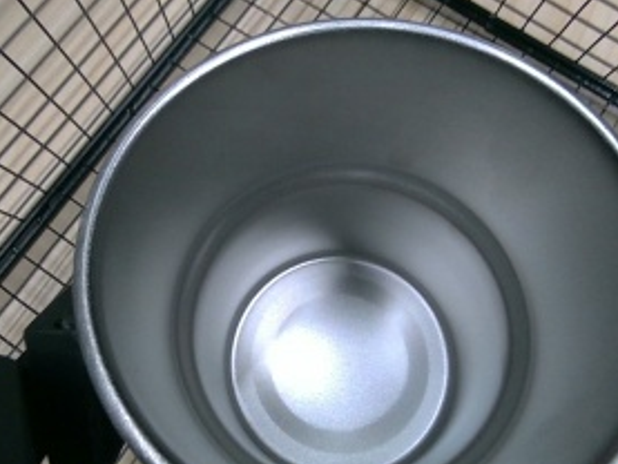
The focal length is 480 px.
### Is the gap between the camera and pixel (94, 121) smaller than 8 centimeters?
No

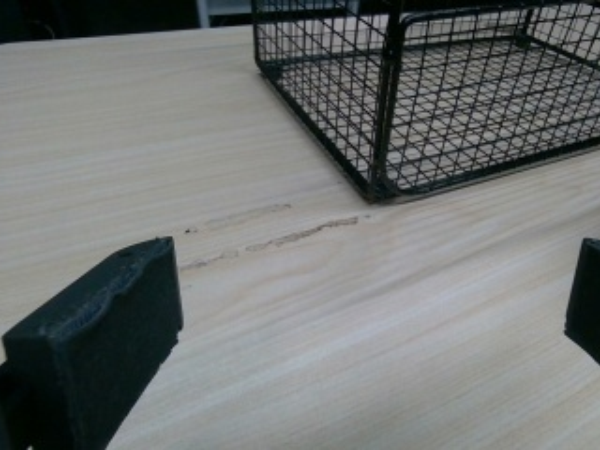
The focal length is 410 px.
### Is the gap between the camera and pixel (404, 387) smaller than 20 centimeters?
Yes

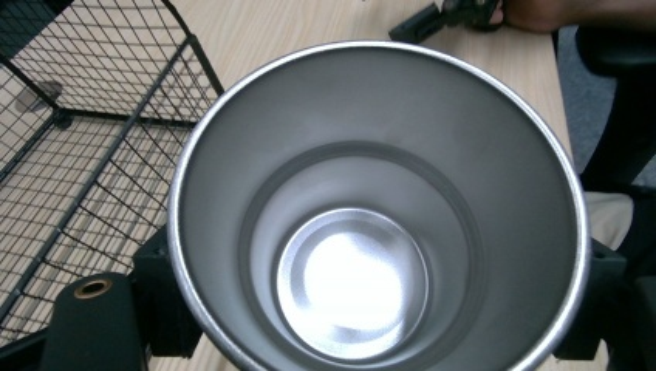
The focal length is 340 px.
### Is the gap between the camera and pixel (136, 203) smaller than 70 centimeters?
Yes

